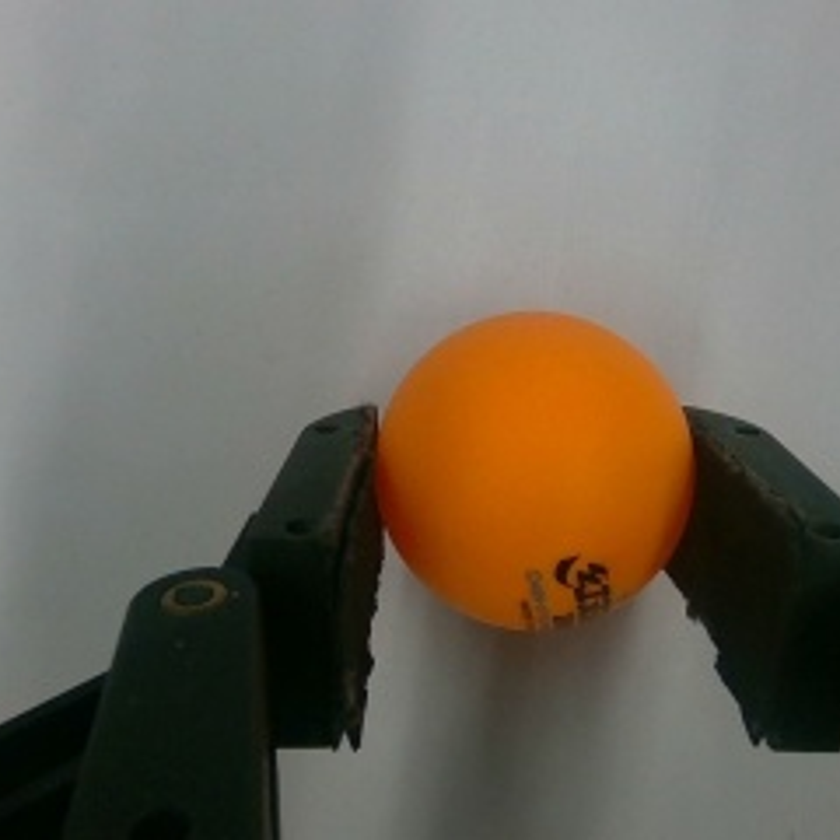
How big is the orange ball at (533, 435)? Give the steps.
Actual size ~ 3.4 cm
Endpoints: (533, 313), (533, 628)
Size in the image = 628 - 313 = 315 px
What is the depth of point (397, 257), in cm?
13.1
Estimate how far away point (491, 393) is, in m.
0.076
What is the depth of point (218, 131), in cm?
13.4
